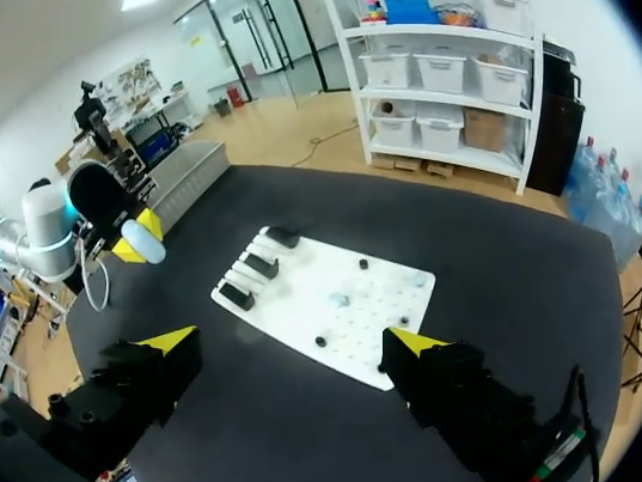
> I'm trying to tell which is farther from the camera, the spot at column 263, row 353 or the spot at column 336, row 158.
the spot at column 336, row 158
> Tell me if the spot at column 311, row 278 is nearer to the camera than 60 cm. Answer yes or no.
yes
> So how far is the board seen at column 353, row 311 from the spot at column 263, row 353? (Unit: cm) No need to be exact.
13 cm
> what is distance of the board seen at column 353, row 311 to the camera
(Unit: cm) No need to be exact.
31 cm
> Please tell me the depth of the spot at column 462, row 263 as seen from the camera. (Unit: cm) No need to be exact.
31 cm
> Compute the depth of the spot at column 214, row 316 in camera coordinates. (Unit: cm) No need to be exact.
35 cm
